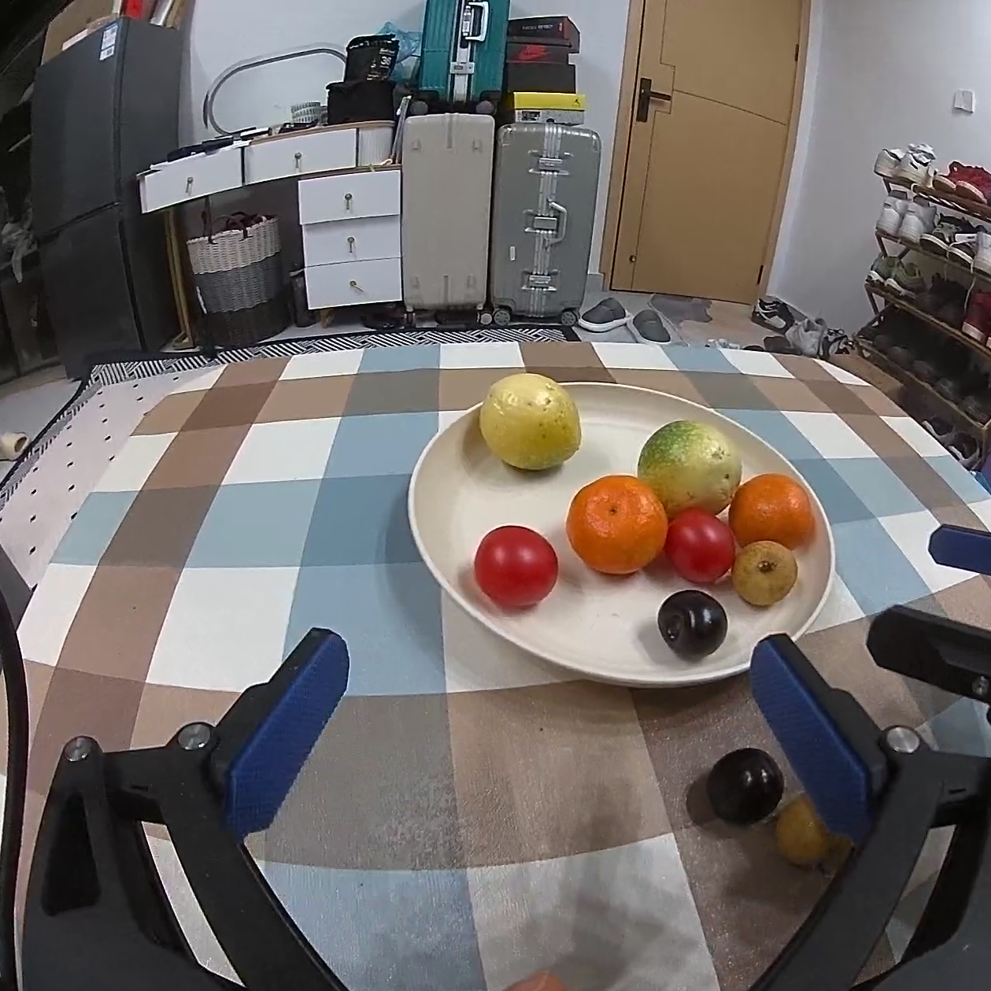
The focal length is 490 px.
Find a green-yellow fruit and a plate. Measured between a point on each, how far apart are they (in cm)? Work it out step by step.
Green-yellow fruit: at (529, 417), depth ≈ 22.7 cm
Plate: at (594, 626), depth ≈ 18.4 cm
Offset in the image plane ≈ 9.2 cm
Depth offset = 22.7 - 18.4 = 4.3 cm
Straight-line distance = √(offset in the image plane² + depth offset²) = √(9.2² + 4.3²) = 10.2 cm
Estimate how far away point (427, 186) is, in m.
1.292
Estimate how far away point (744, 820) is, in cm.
11.8
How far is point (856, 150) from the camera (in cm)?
137.4
